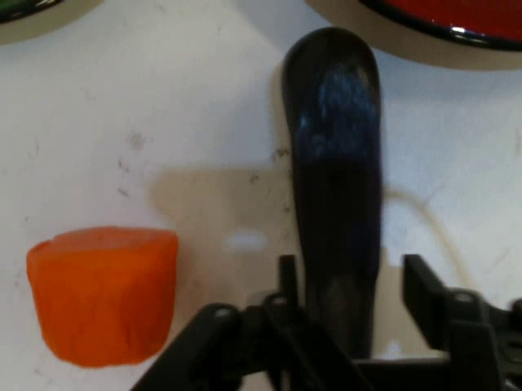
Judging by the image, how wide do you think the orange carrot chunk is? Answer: 5.6 cm.
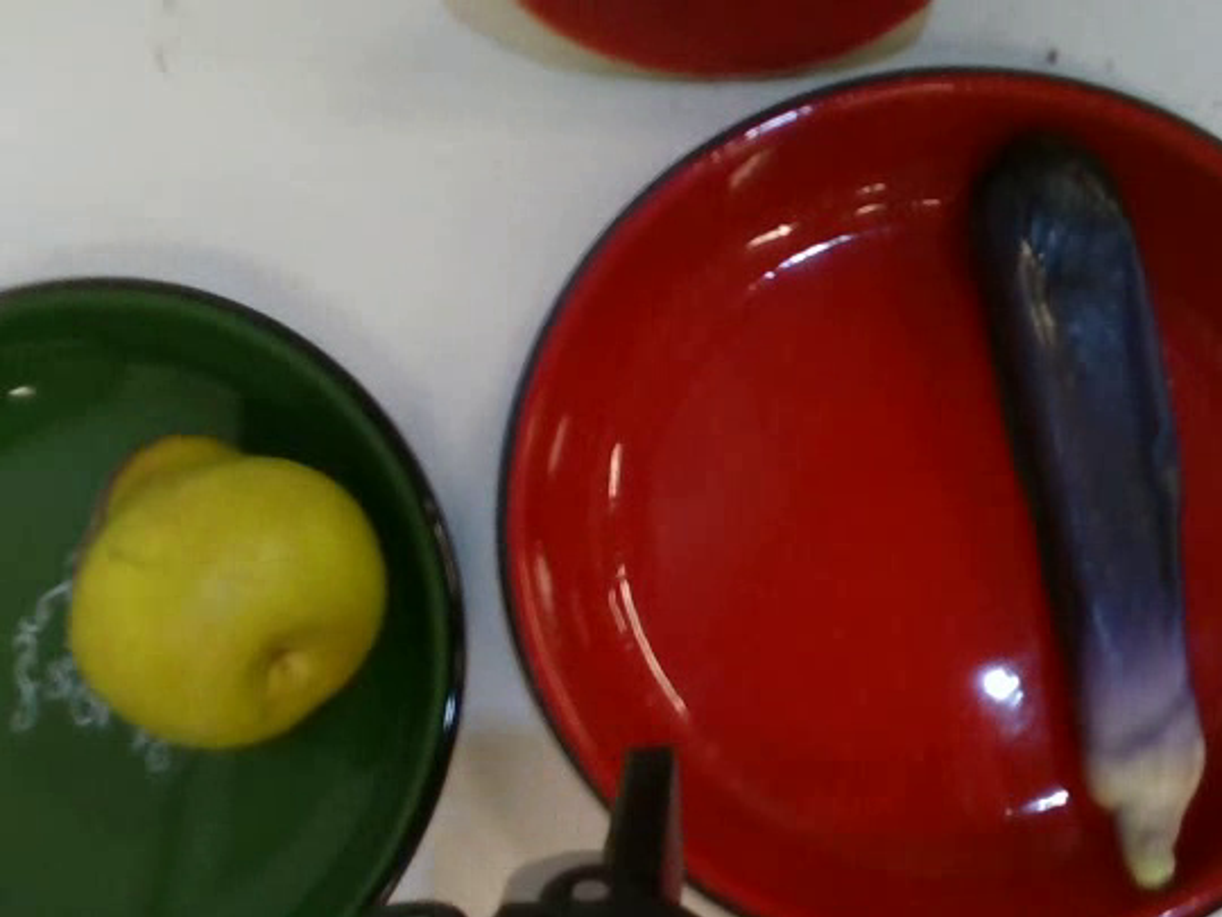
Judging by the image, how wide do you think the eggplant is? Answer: 3.9 cm.
